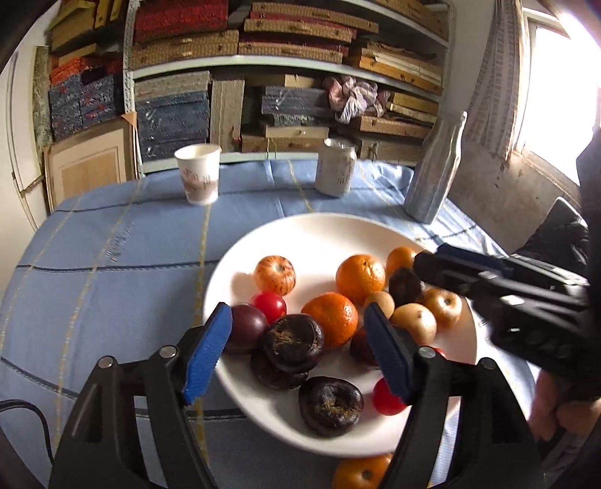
does the spot at [346, 113] sit closer to the lens than the spot at [343, 216] does
Return a boolean.
False
does the spot at [434, 378] sit closer to the lens than the plate located at [301, 233] does
Return a boolean.
True
does the spot at [336, 99] sit closer to the lens than the spot at [468, 224] does
Return a boolean.
False
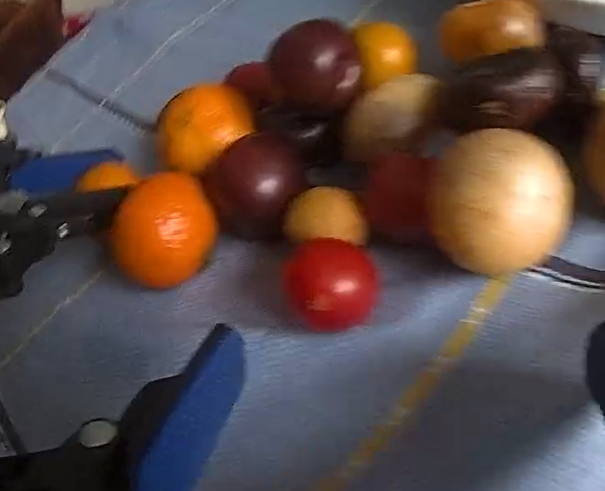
does the red tomato located at [329, 284] sit closer to the lens than the spot at [526, 417] does
Return a boolean.
False
does the spot at [480, 104] sit closer to the lens than the spot at [227, 154] does
Return a boolean.
True
does the spot at [239, 270] sit closer to the lens than the spot at [106, 449] does
Return a boolean.
False
